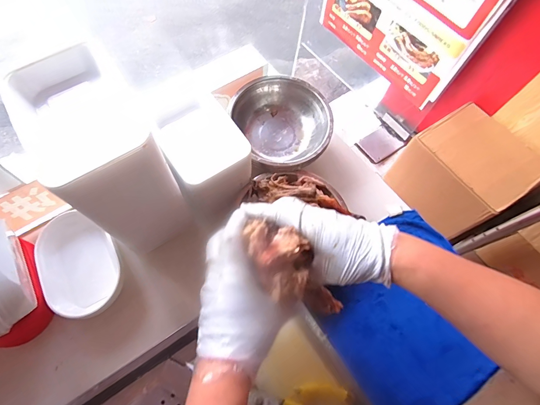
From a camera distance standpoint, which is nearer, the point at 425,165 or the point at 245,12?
the point at 425,165

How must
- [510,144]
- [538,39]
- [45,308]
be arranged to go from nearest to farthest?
[45,308], [538,39], [510,144]

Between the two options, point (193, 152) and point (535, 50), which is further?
point (535, 50)

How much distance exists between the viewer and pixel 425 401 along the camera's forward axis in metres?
0.509

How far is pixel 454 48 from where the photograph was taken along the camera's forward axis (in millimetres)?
1175

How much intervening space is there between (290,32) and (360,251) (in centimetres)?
241.8

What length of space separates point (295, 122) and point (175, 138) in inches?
10.08

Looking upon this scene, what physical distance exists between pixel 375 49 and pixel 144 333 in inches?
57.10

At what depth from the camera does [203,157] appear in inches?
20.08

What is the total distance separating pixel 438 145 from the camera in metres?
1.227

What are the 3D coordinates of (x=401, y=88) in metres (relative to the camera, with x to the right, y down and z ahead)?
(0.590, -0.522, 1.472)

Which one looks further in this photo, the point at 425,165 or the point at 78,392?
the point at 425,165

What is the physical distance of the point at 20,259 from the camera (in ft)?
1.534

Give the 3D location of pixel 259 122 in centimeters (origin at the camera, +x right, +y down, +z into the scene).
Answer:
(-2.3, -16.5, 63.8)

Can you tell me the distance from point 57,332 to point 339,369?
43.2 cm

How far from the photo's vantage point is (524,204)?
1355 millimetres

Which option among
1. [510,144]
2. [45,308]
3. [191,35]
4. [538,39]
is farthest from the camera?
[191,35]

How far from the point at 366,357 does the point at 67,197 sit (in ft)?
1.594

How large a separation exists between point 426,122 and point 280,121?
116.5cm

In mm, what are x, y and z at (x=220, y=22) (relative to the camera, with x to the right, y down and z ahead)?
(-373, -1330, 2255)

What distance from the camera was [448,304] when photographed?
12.56 inches

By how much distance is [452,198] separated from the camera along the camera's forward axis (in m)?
1.242

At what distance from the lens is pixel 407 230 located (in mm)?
595
